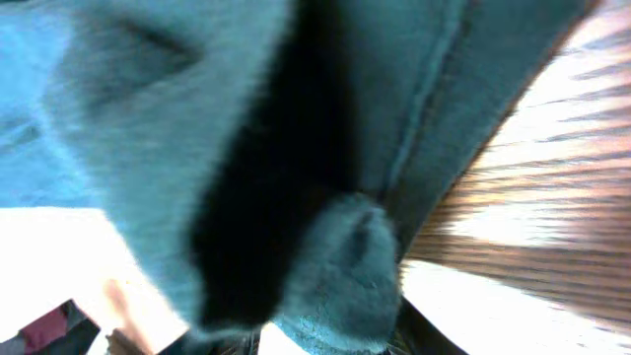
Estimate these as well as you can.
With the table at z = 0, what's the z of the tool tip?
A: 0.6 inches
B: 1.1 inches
B
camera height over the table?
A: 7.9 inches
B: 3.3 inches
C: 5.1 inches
B
